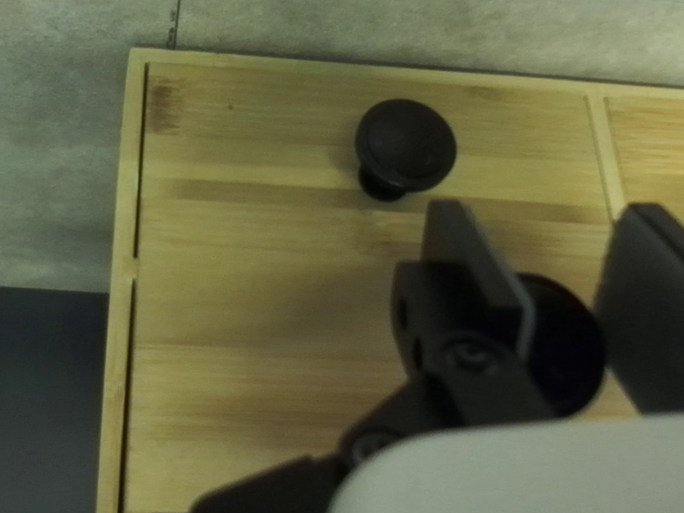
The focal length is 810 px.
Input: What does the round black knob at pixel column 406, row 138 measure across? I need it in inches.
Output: 1.1 in
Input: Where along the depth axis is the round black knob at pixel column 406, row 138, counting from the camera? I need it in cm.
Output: 22.8 cm
